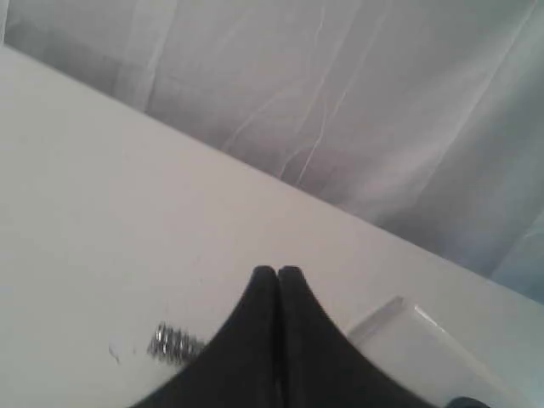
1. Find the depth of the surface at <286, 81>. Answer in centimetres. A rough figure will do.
70
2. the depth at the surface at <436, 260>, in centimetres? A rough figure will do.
79
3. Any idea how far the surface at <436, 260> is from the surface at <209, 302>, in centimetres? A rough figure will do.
53
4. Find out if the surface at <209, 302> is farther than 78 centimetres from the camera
No
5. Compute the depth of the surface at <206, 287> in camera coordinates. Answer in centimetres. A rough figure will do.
43
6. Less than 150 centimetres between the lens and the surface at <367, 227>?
Yes
